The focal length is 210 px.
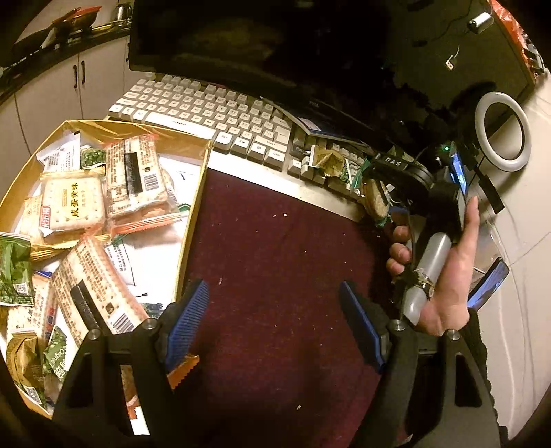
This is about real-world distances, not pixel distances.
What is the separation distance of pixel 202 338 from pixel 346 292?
12.0 cm

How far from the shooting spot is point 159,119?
0.741 ft

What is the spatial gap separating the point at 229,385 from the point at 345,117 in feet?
1.333

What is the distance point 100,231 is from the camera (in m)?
0.131

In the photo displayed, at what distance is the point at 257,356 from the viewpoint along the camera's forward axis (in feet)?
0.510

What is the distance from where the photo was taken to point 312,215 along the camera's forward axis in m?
0.267

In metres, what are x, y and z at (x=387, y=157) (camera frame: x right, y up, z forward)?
(0.139, 0.086, 0.220)

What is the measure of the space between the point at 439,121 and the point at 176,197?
44.0cm

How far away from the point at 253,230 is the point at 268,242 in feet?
0.065

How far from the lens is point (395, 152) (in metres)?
0.332

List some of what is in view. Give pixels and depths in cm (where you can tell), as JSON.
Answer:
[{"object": "dark red mat", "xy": [276, 241], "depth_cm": 22.5}, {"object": "white keyboard", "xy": [214, 114], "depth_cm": 26.4}, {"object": "dark monitor", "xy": [276, 45], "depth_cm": 22.9}, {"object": "gold tray", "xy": [193, 221]}]

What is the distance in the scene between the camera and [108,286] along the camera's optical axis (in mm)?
96

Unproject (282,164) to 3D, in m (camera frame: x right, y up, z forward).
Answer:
(0.013, 0.083, 0.272)

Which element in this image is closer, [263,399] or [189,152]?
[263,399]

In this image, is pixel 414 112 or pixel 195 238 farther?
pixel 414 112

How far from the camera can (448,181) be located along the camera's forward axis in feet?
0.501

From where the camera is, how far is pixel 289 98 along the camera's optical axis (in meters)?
0.309

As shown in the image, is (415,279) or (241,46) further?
(241,46)
